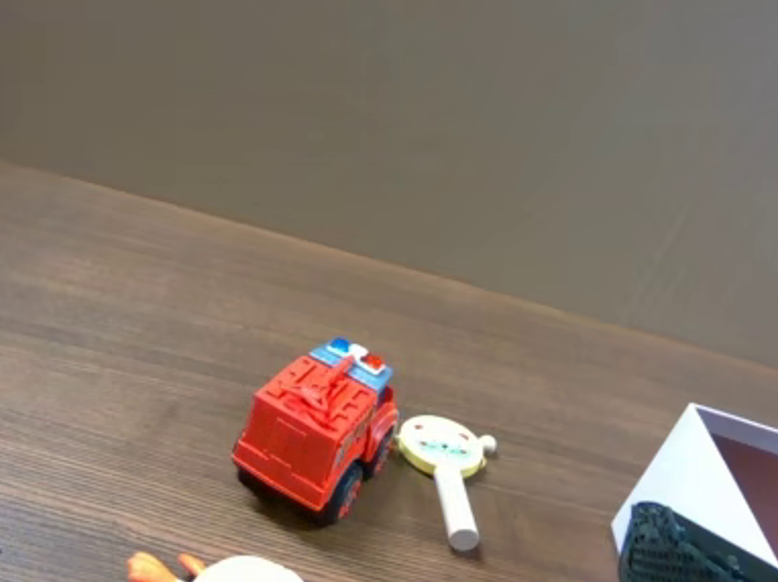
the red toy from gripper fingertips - 8.0 inches
